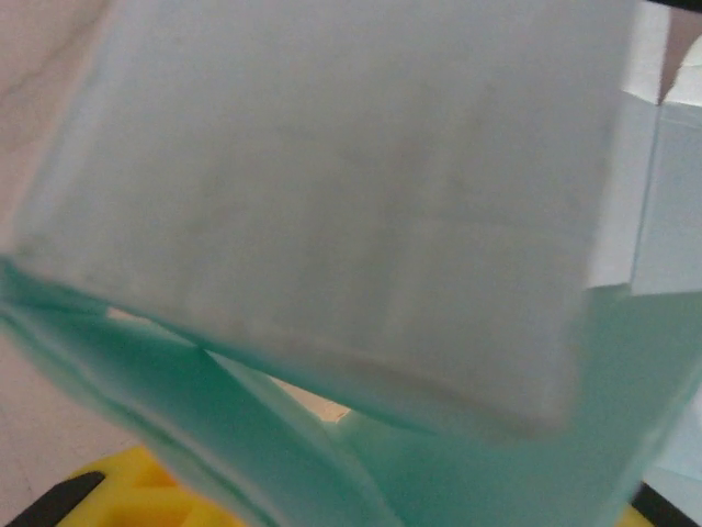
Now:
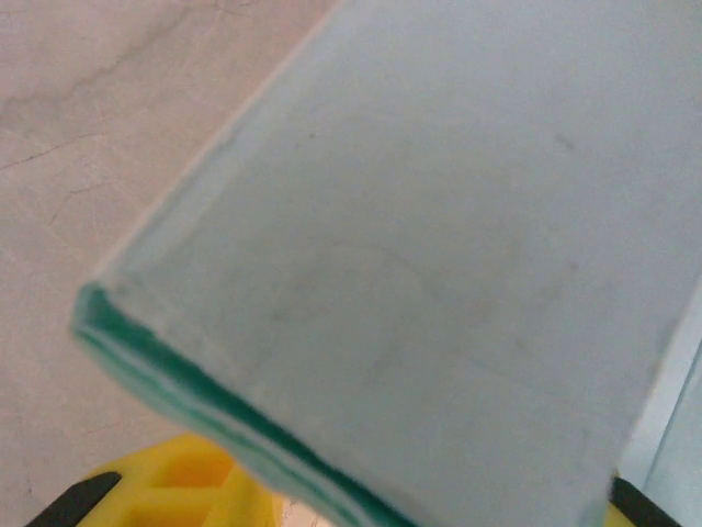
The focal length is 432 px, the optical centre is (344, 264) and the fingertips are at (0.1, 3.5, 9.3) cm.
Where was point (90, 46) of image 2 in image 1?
[13, 51]
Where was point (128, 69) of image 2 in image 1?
[57, 69]
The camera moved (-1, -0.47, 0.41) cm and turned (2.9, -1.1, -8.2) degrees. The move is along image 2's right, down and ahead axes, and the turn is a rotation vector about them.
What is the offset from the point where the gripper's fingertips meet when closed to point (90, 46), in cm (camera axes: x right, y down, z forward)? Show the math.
Match in image 1: (13, 51)
Lens distortion: small
Without the rotation = (13, 51) rotated by (-2.9, 1.1, 8.2) degrees = (65, 38)
Shift in x = 65 - 90 = -25 px
Pixels from centre = 65 - 344 = -279 px
Depth = (focal length × move right - pixels from centre × move ahead) / shift = (432 × (-1) - (-279) × 0.41) / (-25) = (-432 - (-114.39)) / (-25) = -317.61 / (-25) = 12.7 cm
Right of the camera ≈ -7.6 cm
Down from the camera ≈ -6.5 cm
From the fingertips = (right, down, depth) - fingertips = (-7.6, -6.5, 12.7) - (0.1, 3.5, 9.3) = (-7.7, -10.0, 3.4) cm
If I closed now, would that point be between the fingertips? no
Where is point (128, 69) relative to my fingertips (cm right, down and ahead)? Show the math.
Match in image 1: (57, 69)
Lens distortion: small
Without the rotation = (57, 69) rotated by (-2.9, 1.1, 8.2) degrees = (103, 60)
Shift in x = 103 - 128 = -25 px
Pixels from centre = 103 - 344 = -241 px
Depth = (focal length × move right - pixels from centre × move ahead) / shift = (432 × (-1) - (-241) × 0.41) / (-25) = (-432 - (-98.81)) / (-25) = -333.19 / (-25) = 13.3 cm
Right of the camera = (x - centre x) × depth / focal length = (128 - 344) × 13.3 / 432 = -6.7 cm
Down from the camera = (y - centre y) × depth / focal length = (69 - 264) × 13.3 / 432 = -6.0 cm
From the fingertips = (right, down, depth) - fingertips = (-6.7, -6.0, 13.3) - (0.1, 3.5, 9.3) = (-6.8, -9.5, 4.0) cm
If I closed now, would that point be between the fingertips? no
